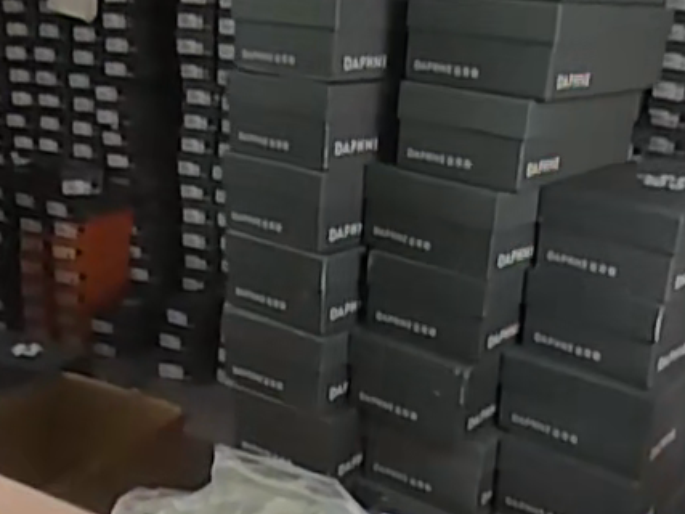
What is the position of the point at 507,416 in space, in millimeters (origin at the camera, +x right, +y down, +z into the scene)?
(188, 182, 1067)

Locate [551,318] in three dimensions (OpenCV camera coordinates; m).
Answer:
(0.230, 0.068, 1.032)

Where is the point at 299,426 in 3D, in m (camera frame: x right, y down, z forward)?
(-0.050, 0.197, 1.098)

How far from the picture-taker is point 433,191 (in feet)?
3.358

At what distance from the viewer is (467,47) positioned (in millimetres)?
977

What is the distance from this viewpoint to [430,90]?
1010 millimetres

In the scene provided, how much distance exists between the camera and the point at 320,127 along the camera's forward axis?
39.79 inches

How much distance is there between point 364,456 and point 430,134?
400 millimetres

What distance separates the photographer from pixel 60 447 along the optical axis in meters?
2.058

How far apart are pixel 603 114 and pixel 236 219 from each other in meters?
0.436

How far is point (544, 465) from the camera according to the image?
1047 millimetres

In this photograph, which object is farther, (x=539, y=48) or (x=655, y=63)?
(x=655, y=63)

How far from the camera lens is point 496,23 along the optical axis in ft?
3.117

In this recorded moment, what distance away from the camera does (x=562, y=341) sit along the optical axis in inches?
40.38

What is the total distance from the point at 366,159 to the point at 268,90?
13.4cm

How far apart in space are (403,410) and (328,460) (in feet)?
0.364

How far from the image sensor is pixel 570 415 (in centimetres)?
102.6

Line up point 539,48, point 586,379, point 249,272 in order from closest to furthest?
1. point 539,48
2. point 586,379
3. point 249,272

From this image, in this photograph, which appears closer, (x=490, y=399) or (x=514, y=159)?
(x=514, y=159)

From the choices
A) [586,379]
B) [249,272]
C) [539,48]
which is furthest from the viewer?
[249,272]

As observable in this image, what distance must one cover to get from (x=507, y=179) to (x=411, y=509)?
1.309 ft

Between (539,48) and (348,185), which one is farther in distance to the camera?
(348,185)

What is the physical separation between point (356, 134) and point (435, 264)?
0.551 ft
